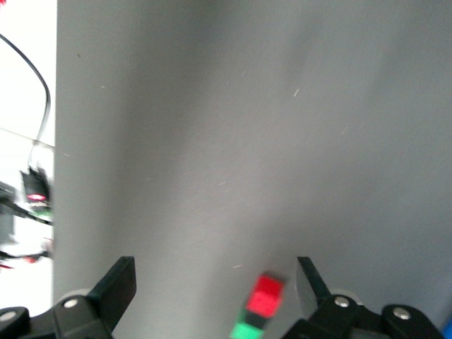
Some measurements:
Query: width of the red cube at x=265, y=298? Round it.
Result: Best guess: 4 cm.
